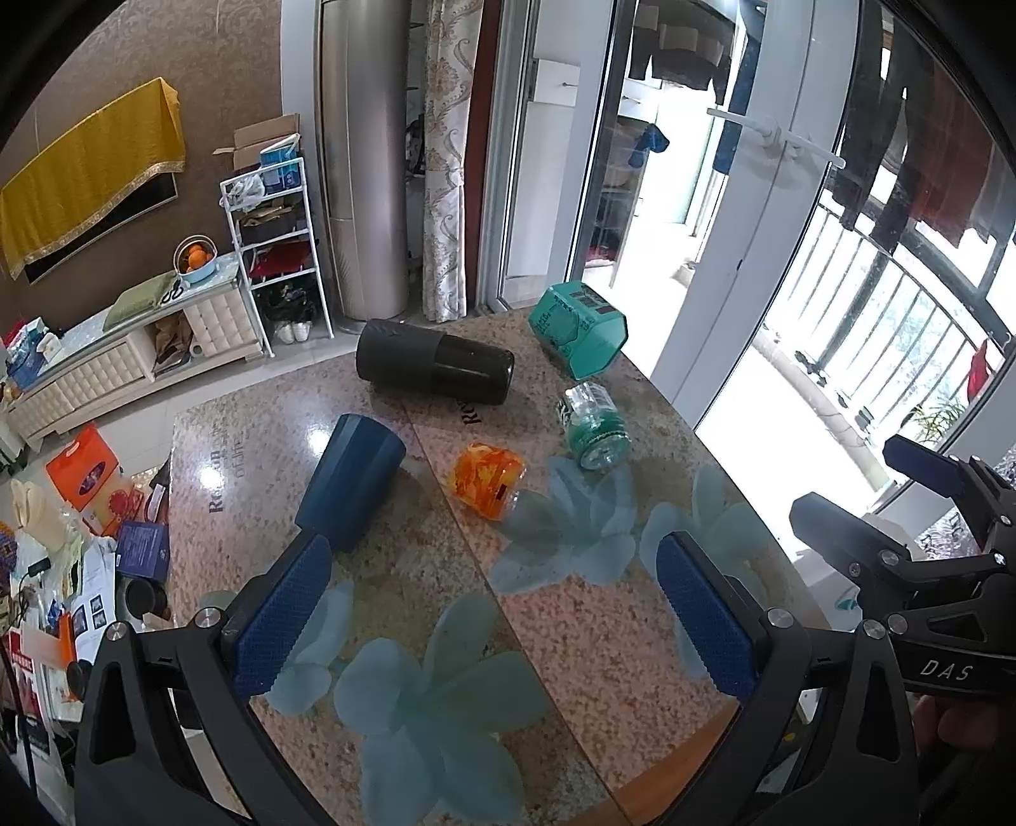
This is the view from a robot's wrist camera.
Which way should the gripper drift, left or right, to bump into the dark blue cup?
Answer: left
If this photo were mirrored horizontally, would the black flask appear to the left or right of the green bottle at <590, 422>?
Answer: right
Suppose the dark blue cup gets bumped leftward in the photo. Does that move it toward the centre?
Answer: no
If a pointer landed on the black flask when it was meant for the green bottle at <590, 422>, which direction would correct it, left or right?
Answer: right
